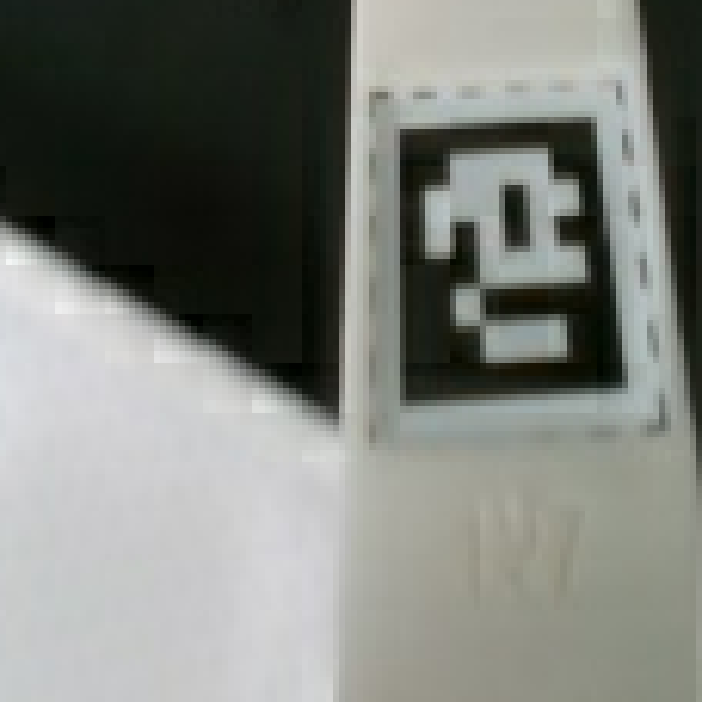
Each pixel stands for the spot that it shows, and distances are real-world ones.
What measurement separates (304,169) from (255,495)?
4.4cm

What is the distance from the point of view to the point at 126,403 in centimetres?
22.7

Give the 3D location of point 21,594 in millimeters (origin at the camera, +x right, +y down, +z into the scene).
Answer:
(-72, 30, 225)

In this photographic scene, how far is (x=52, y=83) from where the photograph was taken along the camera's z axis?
9.28 inches

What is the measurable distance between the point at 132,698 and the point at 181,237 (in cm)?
5.9

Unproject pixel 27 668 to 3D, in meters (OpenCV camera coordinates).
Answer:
(-0.070, 0.039, 0.224)

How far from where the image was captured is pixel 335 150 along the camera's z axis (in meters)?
0.230

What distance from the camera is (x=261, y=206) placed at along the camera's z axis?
230 millimetres

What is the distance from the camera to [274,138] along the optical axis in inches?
9.09

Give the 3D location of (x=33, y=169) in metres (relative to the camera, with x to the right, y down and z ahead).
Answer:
(-0.072, -0.024, 0.234)

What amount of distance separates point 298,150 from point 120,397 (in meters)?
0.051

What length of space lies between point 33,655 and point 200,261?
0.061m

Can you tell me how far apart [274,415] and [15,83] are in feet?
0.250

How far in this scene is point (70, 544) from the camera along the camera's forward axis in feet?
0.738

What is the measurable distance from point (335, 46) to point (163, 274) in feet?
0.164

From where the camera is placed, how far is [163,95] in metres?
0.234

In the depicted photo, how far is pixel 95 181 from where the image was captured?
233mm

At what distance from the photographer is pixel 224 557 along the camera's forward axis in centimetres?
22.2
